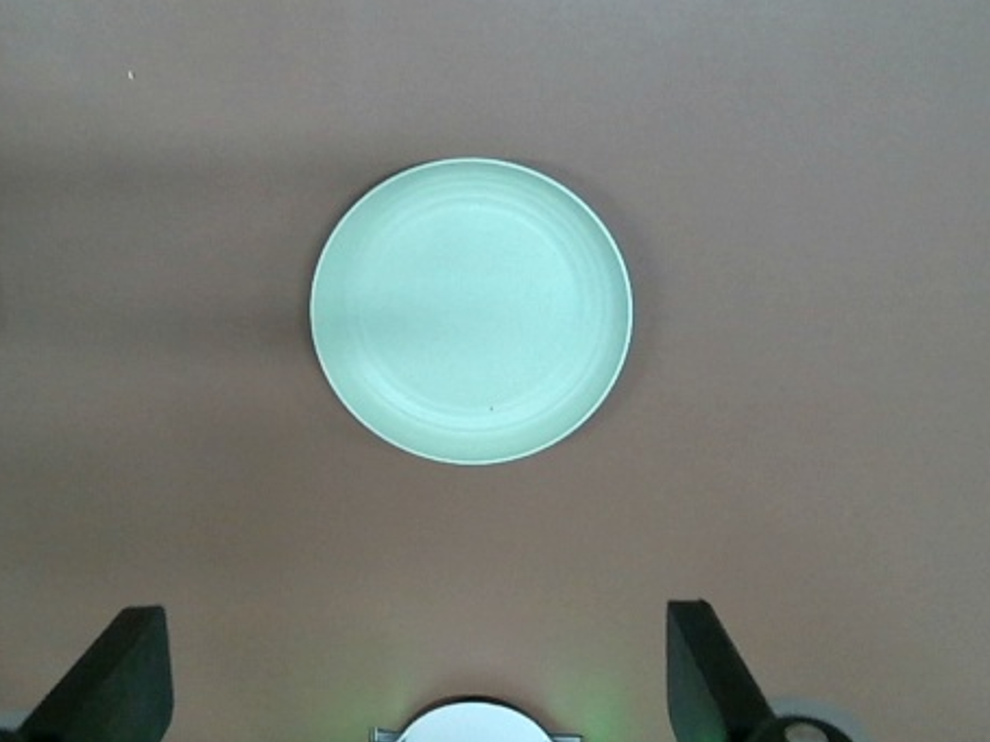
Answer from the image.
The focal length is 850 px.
Looking at the picture, what's the actual width of the green plate @ (x=472, y=306), in centimetres? Tell me briefly.
Best guess: 22.5 cm.

